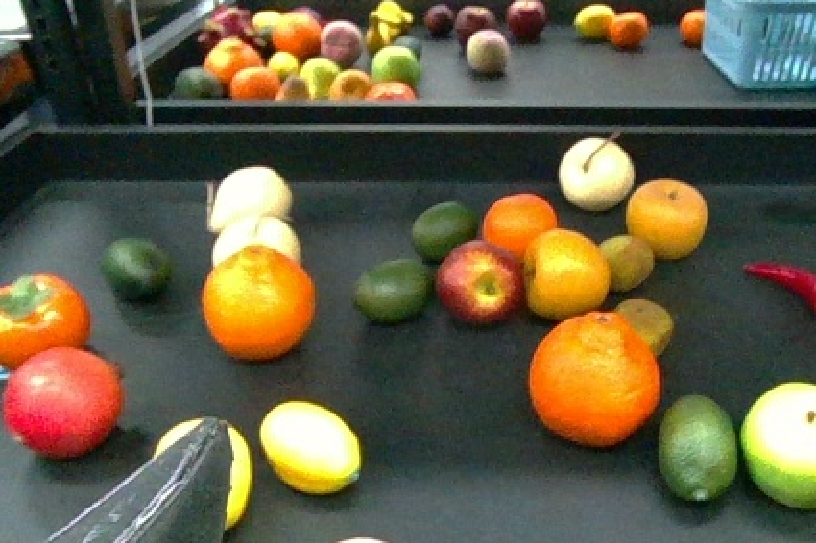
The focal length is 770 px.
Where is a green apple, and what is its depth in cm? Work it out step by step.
Position in the image: (803, 444)
Endpoints: (785, 505), (814, 384)
Apparent span = √((814 - 785)² + (505 - 384)²) = 124 px
Actual span ≈ 9.1 cm
Depth = focal length × actual span / apparent span = 770 × 9.1 / 124 = 56.5 cm
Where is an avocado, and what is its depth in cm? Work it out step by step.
Position in the image: (699, 448)
Endpoints: (657, 448), (738, 448)
Apparent span = 738 - 657 = 81 px
Actual span ≈ 5.6 cm
Depth = focal length × actual span / apparent span = 770 × 5.6 / 81 = 53.2 cm
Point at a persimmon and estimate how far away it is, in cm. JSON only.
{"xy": [29, 321], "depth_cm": 64.0}
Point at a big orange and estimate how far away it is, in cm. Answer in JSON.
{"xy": [260, 300], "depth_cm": 66.5}
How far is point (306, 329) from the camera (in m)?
0.702
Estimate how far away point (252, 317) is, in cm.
66.3
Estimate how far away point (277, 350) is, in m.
0.684
